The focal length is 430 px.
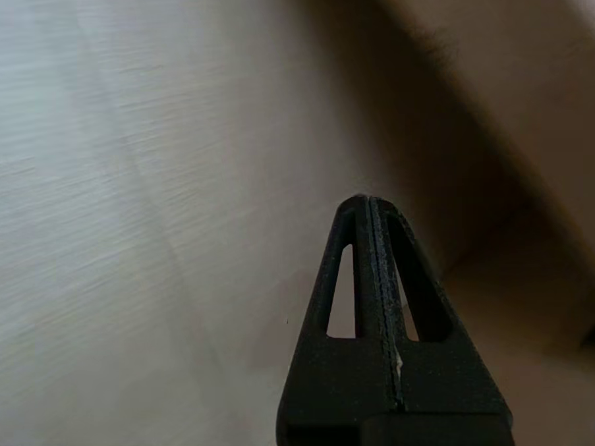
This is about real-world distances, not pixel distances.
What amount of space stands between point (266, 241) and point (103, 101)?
73mm

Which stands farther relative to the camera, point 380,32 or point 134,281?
point 380,32

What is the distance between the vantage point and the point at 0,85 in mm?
127

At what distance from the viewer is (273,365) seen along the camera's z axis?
6.57 inches

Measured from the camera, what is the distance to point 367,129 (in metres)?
0.201

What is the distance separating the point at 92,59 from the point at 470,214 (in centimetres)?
20.4

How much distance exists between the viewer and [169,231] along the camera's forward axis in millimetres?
149

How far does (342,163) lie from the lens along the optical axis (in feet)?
0.628

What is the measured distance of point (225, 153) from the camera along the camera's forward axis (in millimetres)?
161

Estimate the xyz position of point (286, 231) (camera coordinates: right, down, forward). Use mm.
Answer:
(-4, 3, 173)

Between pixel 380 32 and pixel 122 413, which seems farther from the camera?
pixel 380 32

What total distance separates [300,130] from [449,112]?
0.108 metres

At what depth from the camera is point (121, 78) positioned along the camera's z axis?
0.473ft

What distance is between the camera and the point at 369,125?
0.663 feet

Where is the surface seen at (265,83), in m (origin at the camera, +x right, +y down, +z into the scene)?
(-0.012, -0.056, 0.173)

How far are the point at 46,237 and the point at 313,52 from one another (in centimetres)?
12.6

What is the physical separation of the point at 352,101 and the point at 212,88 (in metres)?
0.068

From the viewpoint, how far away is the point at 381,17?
0.213 meters

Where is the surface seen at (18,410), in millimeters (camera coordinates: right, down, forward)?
(-77, 52, 124)

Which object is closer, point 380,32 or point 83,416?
point 83,416

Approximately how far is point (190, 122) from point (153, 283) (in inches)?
2.26
